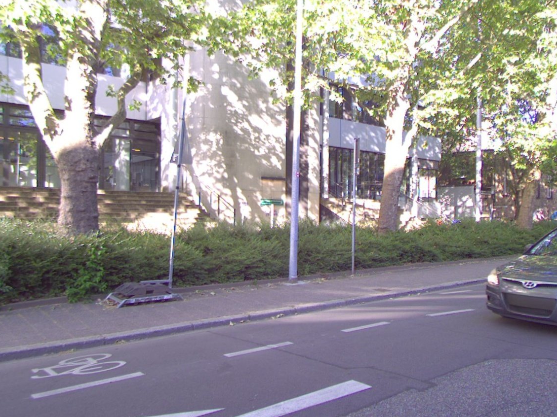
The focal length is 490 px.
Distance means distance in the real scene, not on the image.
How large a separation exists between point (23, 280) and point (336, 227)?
860 cm

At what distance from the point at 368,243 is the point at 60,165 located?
7.77 m

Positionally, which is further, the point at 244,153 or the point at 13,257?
the point at 244,153

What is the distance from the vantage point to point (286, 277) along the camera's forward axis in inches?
418

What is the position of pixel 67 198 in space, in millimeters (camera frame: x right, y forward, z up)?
(-3648, 8515, 170)

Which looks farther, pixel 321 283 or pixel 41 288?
pixel 321 283

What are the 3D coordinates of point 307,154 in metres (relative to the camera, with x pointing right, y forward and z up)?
(1.29, 21.92, 2.32)

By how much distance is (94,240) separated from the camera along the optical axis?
8332 mm

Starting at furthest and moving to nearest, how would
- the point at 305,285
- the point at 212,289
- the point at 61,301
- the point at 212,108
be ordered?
the point at 212,108 → the point at 305,285 → the point at 212,289 → the point at 61,301

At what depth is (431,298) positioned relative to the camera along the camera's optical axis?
367 inches

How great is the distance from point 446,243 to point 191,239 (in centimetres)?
854

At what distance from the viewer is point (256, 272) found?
10.2m

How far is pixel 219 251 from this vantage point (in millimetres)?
10289

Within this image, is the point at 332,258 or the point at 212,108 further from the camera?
the point at 212,108

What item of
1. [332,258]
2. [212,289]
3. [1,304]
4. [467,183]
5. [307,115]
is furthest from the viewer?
[467,183]

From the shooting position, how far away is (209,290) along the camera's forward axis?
9176 mm

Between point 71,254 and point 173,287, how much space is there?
73.7 inches

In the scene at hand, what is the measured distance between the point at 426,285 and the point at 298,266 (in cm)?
283

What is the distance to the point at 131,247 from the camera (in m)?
8.50

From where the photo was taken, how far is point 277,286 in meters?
9.83

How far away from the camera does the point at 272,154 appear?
814 inches

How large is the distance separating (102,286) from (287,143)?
14141 millimetres

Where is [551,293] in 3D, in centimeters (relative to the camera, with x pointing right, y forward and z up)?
(358, 638, -107)
